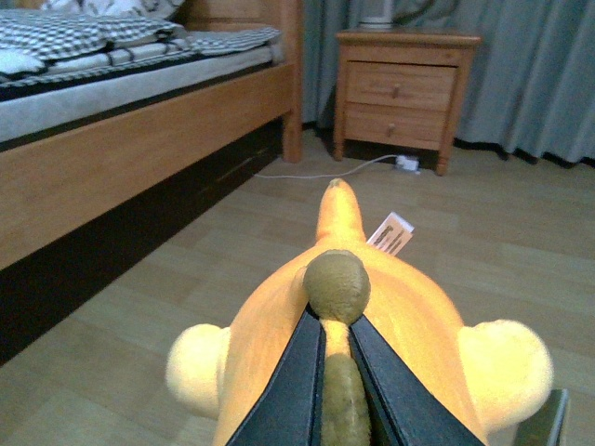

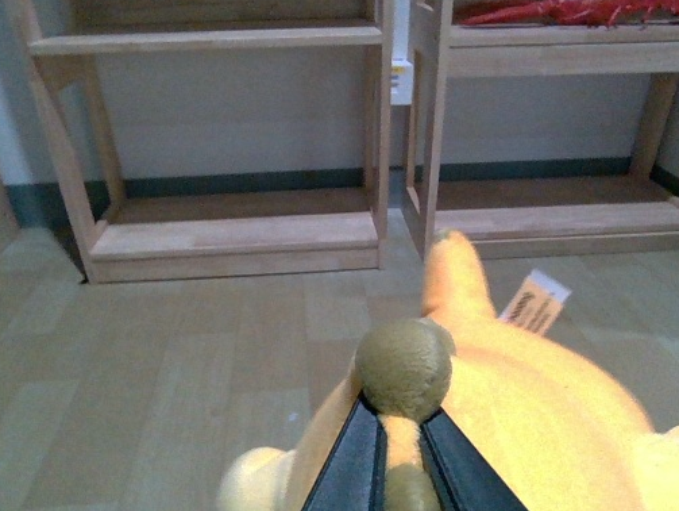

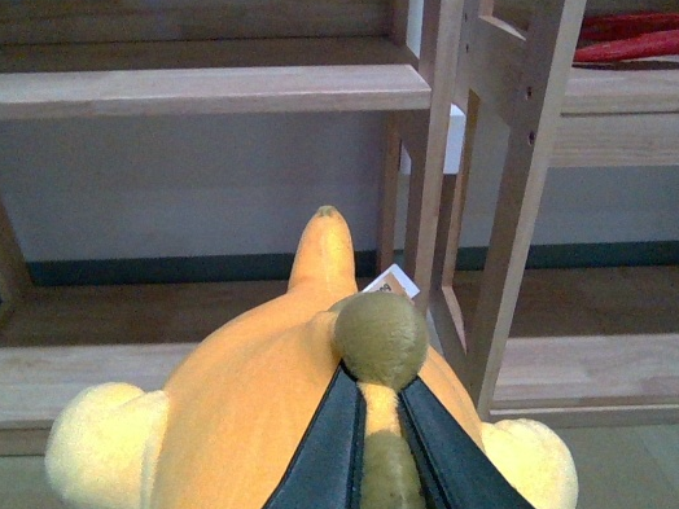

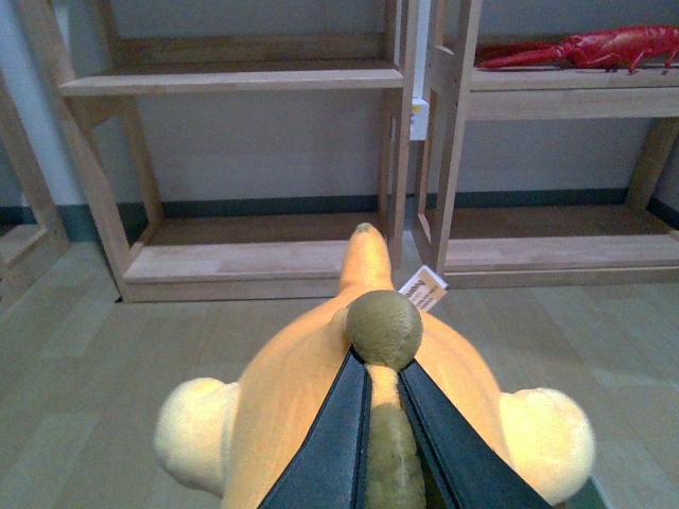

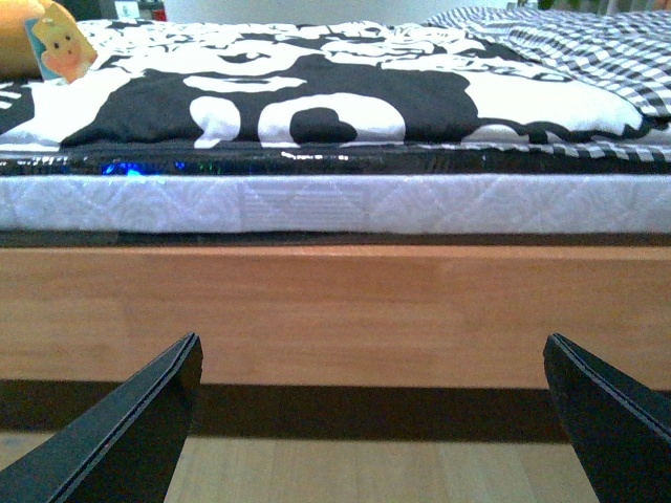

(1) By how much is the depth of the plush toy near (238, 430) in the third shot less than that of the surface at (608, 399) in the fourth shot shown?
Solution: 65.3 centimetres.
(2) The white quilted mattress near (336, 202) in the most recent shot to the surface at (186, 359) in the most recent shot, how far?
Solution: 27.5 centimetres.
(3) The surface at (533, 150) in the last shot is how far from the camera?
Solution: 33.8 centimetres.
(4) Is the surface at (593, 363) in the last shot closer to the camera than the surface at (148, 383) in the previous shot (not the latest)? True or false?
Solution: True.
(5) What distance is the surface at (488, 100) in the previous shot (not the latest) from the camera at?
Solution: 83.2 centimetres.
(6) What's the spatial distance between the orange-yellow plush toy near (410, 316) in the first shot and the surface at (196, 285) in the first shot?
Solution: 86.6 centimetres.
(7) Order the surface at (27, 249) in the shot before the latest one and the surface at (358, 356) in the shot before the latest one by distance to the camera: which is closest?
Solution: The surface at (358, 356) in the shot before the latest one.
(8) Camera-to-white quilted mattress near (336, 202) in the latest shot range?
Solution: 35.4 centimetres.
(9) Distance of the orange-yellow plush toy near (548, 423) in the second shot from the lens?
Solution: 10.6 centimetres.
